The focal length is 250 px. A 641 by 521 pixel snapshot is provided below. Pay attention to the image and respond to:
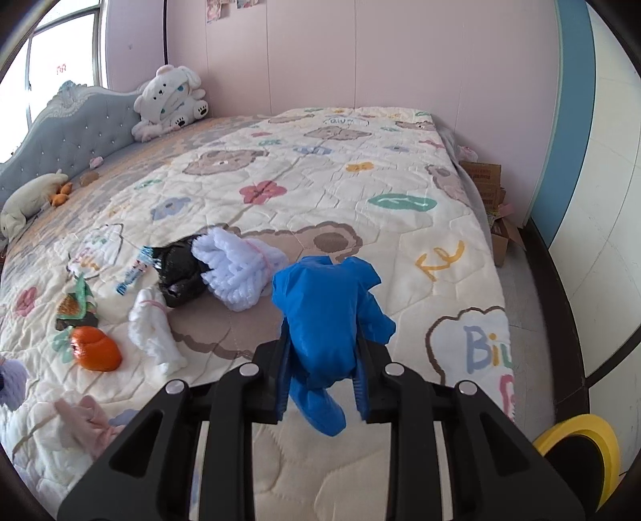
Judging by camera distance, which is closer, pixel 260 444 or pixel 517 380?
pixel 260 444

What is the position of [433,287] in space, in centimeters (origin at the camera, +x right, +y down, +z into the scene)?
(11.1, 2.7, 22.8)

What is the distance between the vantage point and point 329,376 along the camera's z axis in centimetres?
8.9

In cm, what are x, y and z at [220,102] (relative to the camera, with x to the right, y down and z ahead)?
(-81.4, -125.9, 154.7)

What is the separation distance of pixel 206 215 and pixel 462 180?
55.3 centimetres

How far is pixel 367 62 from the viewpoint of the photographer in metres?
1.049

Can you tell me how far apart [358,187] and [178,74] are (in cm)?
191.8

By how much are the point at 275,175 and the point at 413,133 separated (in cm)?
61.9

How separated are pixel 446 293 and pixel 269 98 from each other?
68.23 inches

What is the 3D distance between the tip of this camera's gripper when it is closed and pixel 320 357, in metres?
0.041

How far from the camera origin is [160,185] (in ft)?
1.610

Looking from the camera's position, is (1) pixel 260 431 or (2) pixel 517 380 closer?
(1) pixel 260 431

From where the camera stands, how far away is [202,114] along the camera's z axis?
1.554 metres

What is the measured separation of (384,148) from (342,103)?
36.77 inches

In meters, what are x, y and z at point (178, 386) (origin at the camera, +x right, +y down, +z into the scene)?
(-0.048, 0.043, 0.065)

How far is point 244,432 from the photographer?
53mm

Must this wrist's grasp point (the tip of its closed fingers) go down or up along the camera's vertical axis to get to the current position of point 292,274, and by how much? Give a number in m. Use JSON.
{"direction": "up", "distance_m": 0.030}

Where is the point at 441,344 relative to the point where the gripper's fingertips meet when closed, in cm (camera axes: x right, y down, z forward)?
(9.8, 3.3, 4.9)

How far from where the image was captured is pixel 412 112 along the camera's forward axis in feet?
3.543

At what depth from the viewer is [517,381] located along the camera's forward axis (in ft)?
2.011

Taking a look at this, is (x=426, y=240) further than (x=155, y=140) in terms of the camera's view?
No

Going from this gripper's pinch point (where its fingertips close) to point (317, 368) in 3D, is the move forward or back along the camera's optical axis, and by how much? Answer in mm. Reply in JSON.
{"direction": "back", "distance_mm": 41}

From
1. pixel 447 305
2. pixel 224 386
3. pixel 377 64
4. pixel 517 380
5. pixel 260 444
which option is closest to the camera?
pixel 224 386

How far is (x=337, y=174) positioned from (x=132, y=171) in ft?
2.955

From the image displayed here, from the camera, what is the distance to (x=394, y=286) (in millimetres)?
231

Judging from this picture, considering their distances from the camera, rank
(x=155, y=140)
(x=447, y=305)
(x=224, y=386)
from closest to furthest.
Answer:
(x=224, y=386) < (x=447, y=305) < (x=155, y=140)

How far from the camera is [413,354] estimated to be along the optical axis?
0.175 meters
